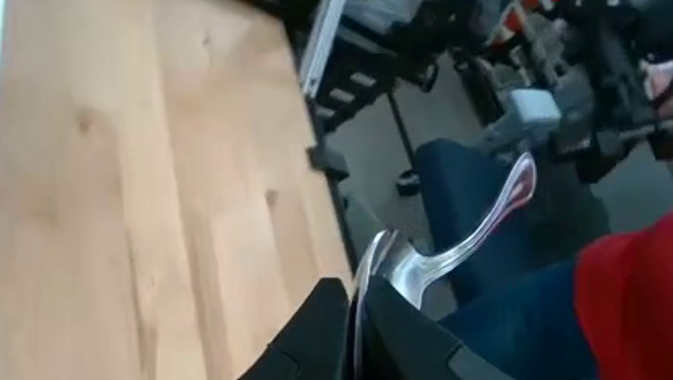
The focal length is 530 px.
* **foreground pick, point [73, 317] vs point [477, 278]:** Point [73, 317]
* **point [295, 254] distance to camera:** 48 cm
* **farther one between point [164, 254] and point [282, 57]:** Point [282, 57]
* **point [310, 80] range from camera:** 62 cm
* **point [479, 117] depth estimate:** 337 cm
* **point [310, 80] → point [73, 317] length:** 39 cm
* **measured distance point [477, 278] to point [479, 117]:** 224 cm
